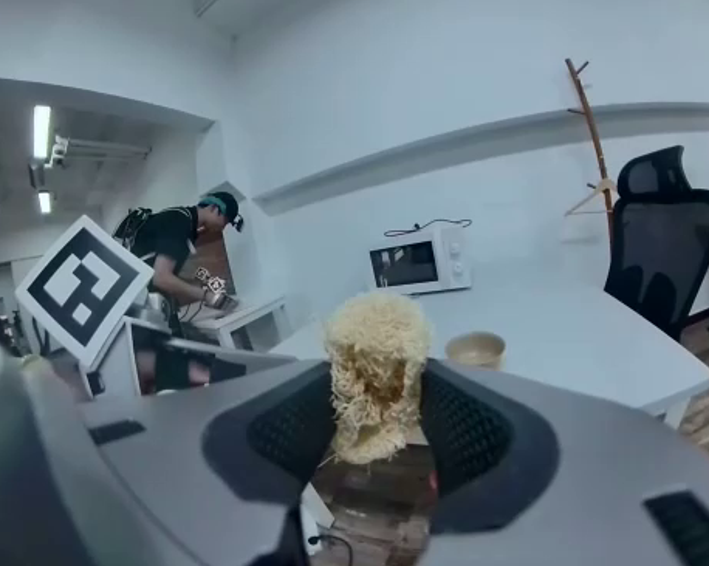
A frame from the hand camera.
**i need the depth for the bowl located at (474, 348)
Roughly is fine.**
45 cm.

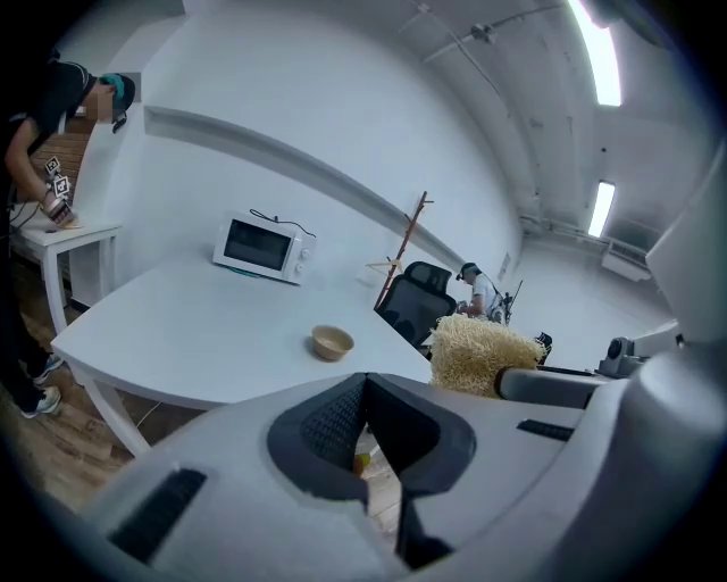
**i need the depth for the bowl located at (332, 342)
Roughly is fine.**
47 cm.

